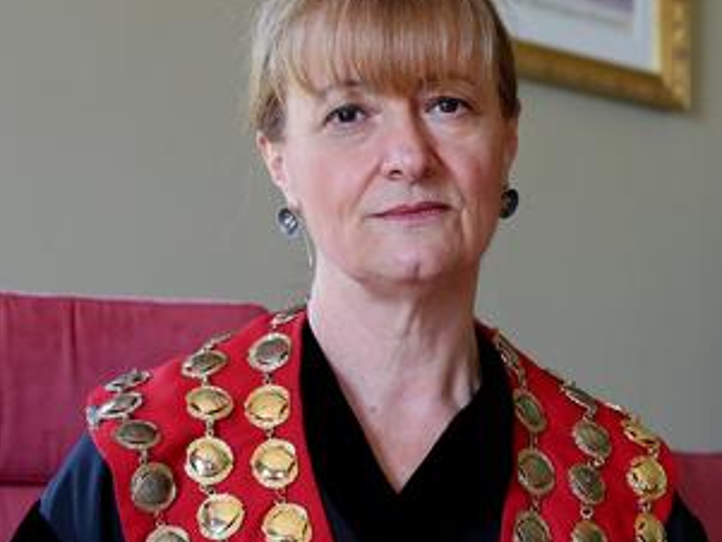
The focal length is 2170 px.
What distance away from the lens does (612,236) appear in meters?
3.45

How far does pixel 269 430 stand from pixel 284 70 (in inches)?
11.1

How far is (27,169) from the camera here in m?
2.59

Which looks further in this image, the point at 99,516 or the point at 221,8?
the point at 221,8

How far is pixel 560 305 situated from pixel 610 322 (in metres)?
0.15

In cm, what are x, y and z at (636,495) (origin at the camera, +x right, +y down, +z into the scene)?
(23, 19, 181)

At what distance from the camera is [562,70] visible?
10.9 feet

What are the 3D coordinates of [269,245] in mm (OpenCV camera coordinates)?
(-121, -33, 2898)

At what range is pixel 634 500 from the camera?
71.1 inches

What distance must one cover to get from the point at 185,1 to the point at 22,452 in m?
0.97

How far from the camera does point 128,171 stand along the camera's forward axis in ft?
8.88

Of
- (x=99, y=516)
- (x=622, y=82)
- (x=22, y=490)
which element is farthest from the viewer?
(x=622, y=82)

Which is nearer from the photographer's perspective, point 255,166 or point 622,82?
point 255,166

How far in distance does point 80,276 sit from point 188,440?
39.2 inches

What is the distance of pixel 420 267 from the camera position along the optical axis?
1669 mm

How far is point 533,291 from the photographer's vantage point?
328 centimetres

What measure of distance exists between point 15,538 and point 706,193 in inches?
89.0

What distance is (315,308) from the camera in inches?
69.7

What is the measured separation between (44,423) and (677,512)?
1.88 ft

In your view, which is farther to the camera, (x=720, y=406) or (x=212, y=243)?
(x=720, y=406)

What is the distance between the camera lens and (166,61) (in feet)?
9.05

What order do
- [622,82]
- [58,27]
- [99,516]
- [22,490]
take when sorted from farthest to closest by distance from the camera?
[622,82] → [58,27] → [22,490] → [99,516]

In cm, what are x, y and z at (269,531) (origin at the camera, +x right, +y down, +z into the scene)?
(-7, 20, 165)
